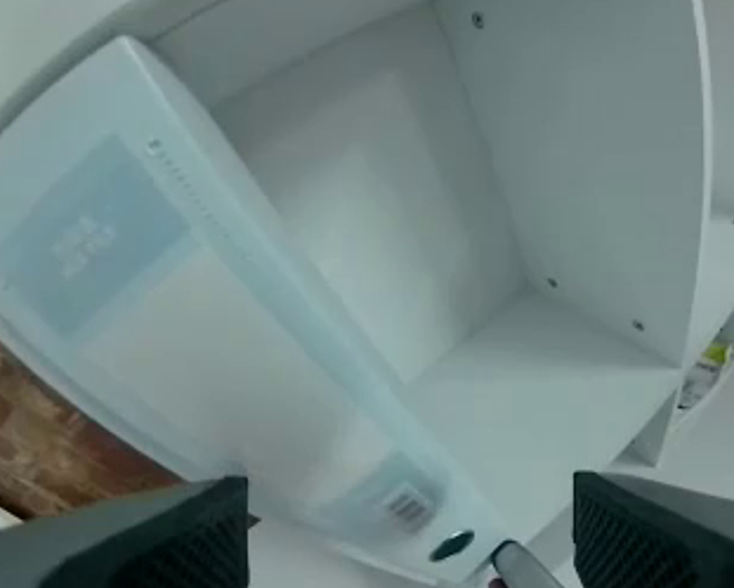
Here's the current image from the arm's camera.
So how far away from us is point (477, 357) in this picture? Report lengths in inches. Reply in plain English.
Answer:
Roughly 17.1in.
checking depth order, point (279, 161) or point (270, 336) nearer the camera? Reply in plain English.
Answer:
That's point (270, 336).
How far back from the lens is point (487, 225)? Report lengths in inches. Reply in plain English.
Answer:
Around 16.1in.
Distance, point (555, 497) to point (553, 348)? Report lengths in inches. Reply in plain English.
Answer:
It's about 7.0in.
Taking 2in as the threshold, is point (251, 310) beyond it from the camera?
Answer:
yep
Under 20in from the camera, point (555, 497)?
Answer:
yep
Measure point (477, 357) to point (279, 161), straight line. Report lengths in inches. Reply in plain English.
Answer:
I'd say 12.7in.
